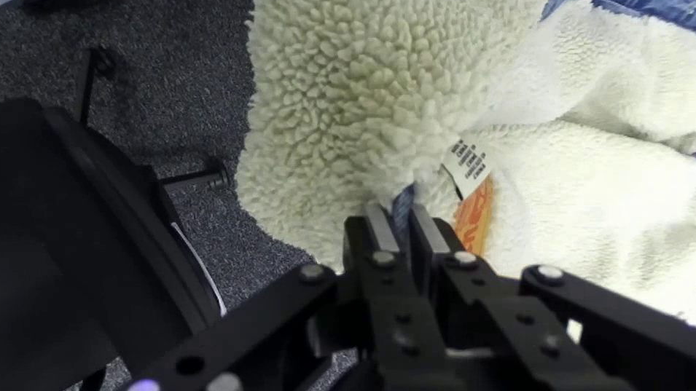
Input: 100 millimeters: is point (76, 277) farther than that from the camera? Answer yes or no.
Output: yes
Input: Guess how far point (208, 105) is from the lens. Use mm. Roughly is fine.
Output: 1189 millimeters
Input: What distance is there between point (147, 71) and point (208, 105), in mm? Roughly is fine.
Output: 160 millimeters
